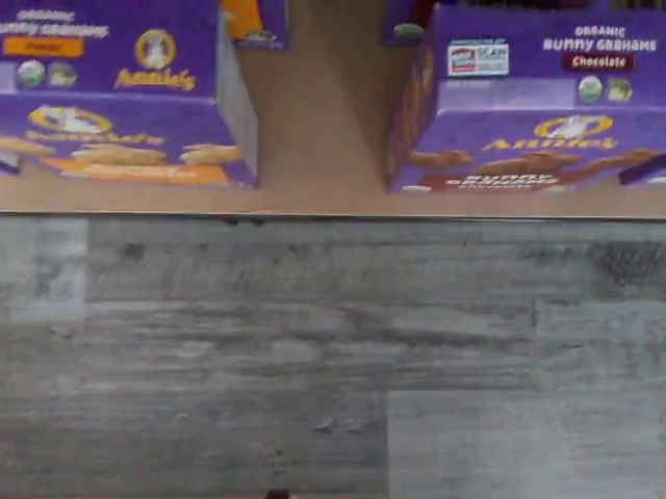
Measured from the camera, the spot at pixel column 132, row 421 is 51.0 centimeters away.
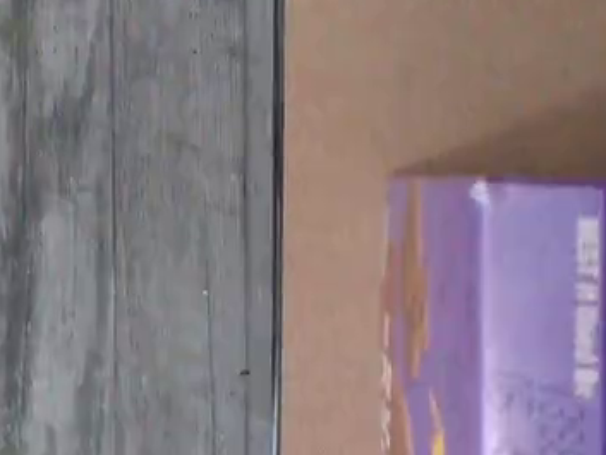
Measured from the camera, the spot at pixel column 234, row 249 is 37.5 centimeters away.
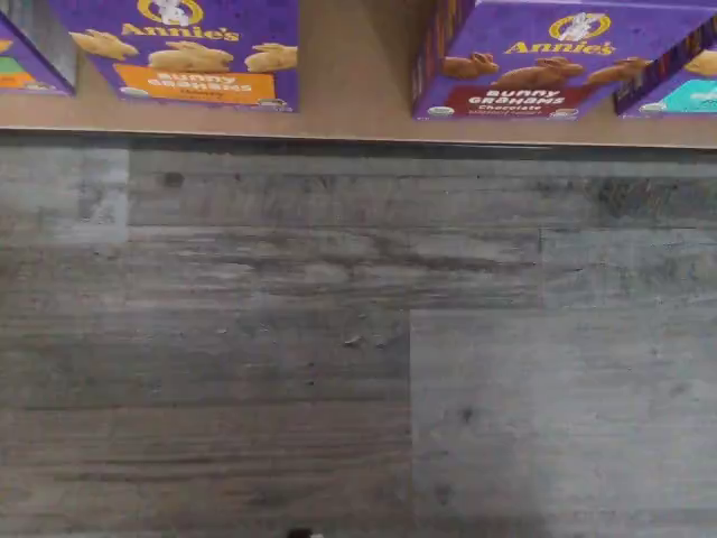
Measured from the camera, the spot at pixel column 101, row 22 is 38.5 centimeters away.
